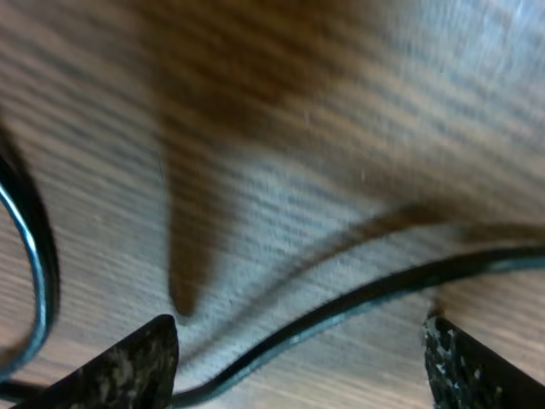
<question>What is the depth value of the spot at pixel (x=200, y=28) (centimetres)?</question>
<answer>The depth is 6cm.</answer>
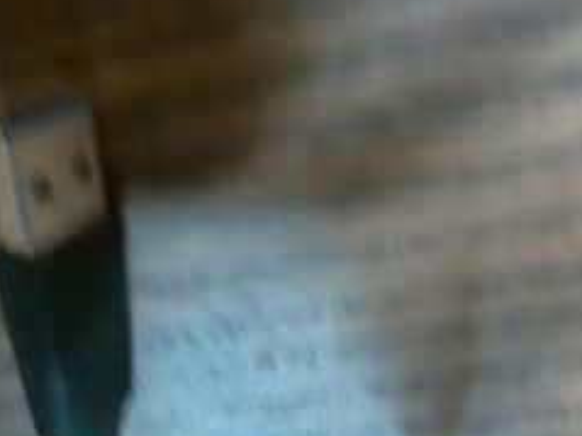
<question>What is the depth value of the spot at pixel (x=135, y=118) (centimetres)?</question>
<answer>The depth is 8cm.</answer>
